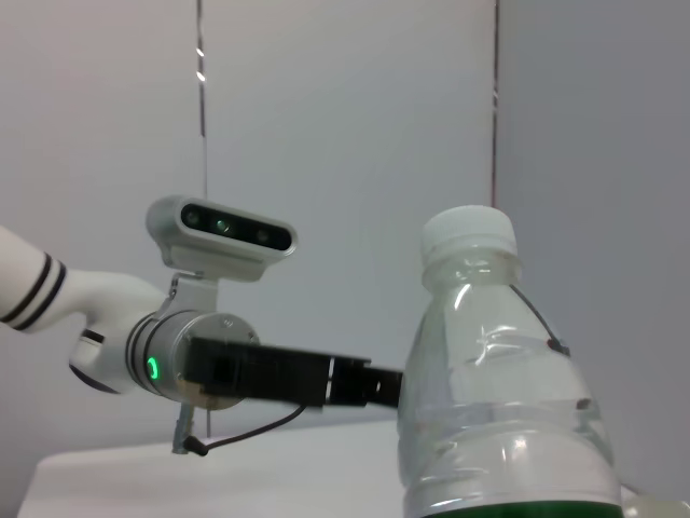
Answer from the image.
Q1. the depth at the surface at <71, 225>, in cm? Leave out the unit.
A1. 77.6

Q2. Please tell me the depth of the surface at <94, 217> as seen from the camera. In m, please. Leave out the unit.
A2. 0.783

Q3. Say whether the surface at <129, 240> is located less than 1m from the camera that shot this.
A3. Yep.

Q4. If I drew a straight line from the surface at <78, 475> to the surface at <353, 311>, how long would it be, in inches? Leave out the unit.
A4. 15.1

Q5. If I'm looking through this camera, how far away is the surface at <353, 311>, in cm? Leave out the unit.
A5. 89.1

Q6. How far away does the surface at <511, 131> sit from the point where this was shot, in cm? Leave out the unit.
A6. 88.5

